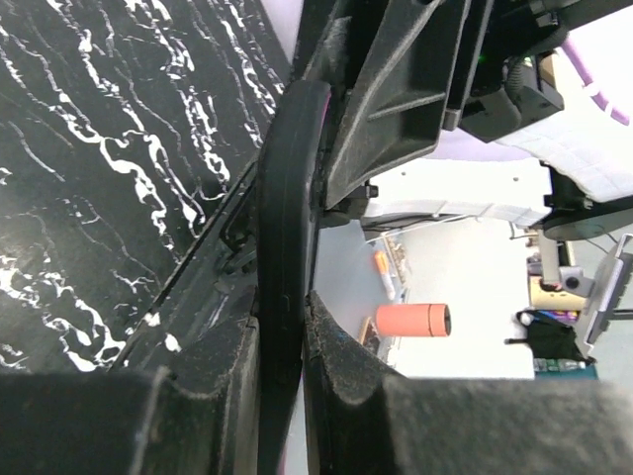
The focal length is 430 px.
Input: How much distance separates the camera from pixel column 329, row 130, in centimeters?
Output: 15.1
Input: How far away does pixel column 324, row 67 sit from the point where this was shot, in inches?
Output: 6.3
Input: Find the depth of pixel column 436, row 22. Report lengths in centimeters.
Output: 16.8
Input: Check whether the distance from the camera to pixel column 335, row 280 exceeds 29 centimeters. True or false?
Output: true
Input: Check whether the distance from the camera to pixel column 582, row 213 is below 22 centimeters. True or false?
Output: false
